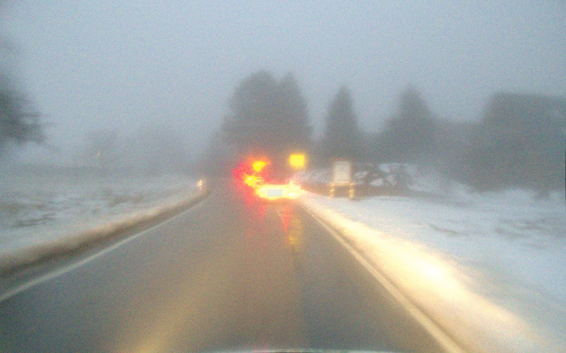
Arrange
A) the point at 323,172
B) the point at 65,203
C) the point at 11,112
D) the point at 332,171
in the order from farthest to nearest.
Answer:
the point at 323,172, the point at 332,171, the point at 65,203, the point at 11,112

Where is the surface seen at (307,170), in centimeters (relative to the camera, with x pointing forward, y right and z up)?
(3458, 140, 21)

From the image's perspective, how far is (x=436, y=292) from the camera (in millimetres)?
6264

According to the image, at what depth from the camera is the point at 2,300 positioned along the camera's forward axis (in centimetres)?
584

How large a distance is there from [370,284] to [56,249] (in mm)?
6341

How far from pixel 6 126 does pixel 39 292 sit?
12.9m

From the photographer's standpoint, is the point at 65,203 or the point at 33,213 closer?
the point at 33,213

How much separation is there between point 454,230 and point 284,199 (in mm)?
11401

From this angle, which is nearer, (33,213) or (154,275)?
(154,275)

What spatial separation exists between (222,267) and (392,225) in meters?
7.65

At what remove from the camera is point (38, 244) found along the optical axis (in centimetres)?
906

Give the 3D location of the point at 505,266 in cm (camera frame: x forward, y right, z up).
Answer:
(791, 362, -148)

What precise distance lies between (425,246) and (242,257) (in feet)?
11.7

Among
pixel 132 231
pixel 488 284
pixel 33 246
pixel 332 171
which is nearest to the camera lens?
pixel 488 284

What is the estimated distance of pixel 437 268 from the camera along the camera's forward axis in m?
6.91

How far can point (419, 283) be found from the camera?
6778mm

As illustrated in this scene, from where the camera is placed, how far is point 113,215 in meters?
16.3

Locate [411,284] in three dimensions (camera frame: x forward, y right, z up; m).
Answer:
(6.72, 1.75, -1.50)

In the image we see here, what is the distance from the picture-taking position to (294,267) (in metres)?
7.95

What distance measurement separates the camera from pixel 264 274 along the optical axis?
24.2 ft

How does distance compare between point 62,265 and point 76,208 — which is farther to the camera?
point 76,208

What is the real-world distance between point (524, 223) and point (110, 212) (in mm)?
15487

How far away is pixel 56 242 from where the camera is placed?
378 inches
